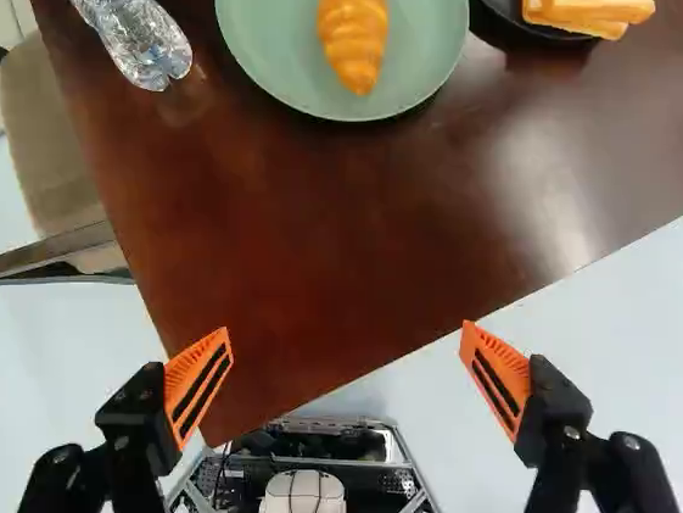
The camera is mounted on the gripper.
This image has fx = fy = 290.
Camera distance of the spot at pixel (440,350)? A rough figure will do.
Roughly 1.00 meters.
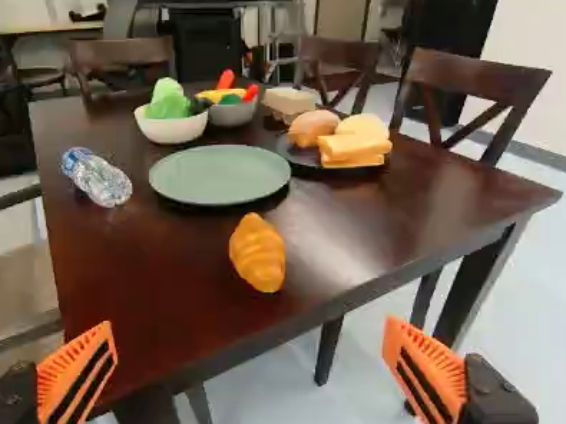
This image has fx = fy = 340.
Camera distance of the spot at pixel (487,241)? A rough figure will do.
Roughly 0.56 meters.
